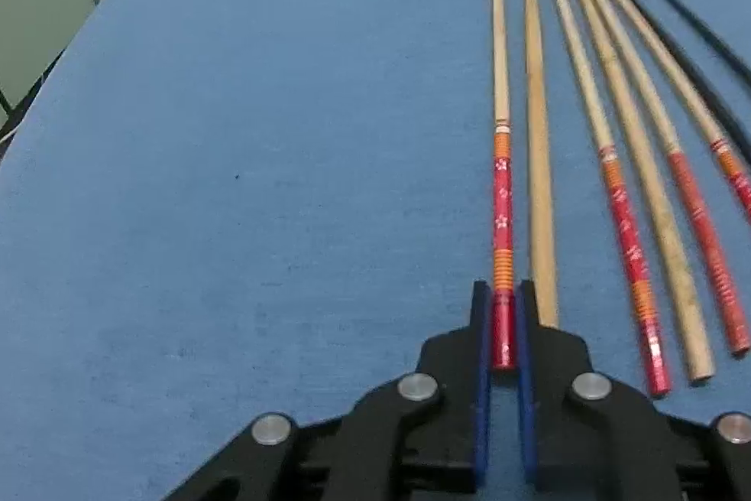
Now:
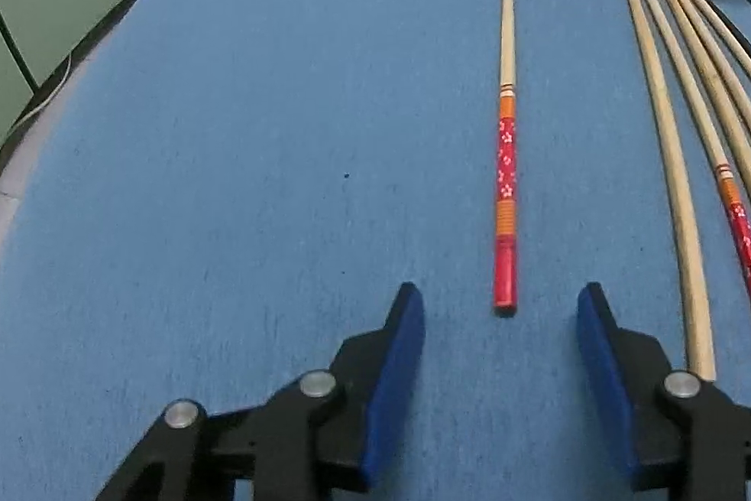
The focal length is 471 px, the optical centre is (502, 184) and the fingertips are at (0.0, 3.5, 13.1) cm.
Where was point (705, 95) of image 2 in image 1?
[600, 78]
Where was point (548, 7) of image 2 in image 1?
[455, 3]
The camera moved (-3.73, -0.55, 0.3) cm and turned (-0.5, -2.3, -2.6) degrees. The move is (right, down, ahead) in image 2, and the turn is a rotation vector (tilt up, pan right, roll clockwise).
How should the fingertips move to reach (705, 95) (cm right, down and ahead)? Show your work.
Same point in image 1: (600, 78)
Lens distortion: too large to triangulate
Depth by eye ≈ 19.7 cm
Right of the camera ≈ 9.2 cm
Down from the camera ≈ -4.1 cm
Offset = (right, down, depth) - fingertips = (9.2, -4.1, 19.7) - (0.0, 3.5, 13.1) = (9.2, -7.6, 6.6) cm
If I closed now, would that point be between the fingertips? no
